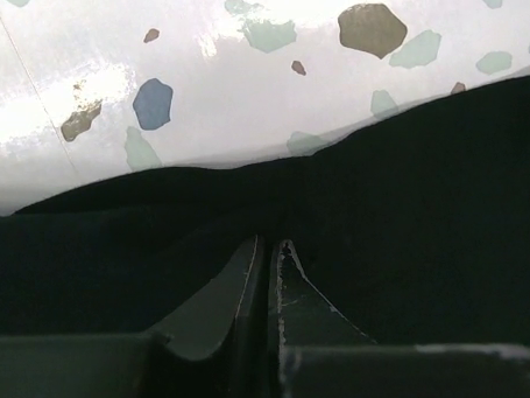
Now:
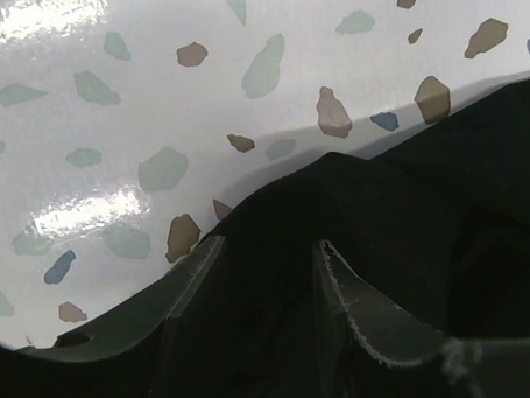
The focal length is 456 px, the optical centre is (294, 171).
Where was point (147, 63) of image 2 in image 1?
out of view
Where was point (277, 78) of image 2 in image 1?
out of view
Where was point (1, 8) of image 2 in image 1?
out of view
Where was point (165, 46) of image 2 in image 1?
out of view
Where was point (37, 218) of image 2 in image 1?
out of view
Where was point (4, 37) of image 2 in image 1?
out of view
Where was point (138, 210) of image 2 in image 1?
out of view
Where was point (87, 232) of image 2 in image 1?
out of view
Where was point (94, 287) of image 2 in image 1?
out of view
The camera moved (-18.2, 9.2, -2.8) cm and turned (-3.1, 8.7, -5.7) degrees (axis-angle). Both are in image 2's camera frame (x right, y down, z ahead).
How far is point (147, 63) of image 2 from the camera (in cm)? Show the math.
Match in image 1: out of view, so can't triangulate
Estimated depth: about 15.3 cm
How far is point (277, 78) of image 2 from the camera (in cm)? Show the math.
Match in image 1: out of view, so can't triangulate
Estimated depth: about 16.3 cm
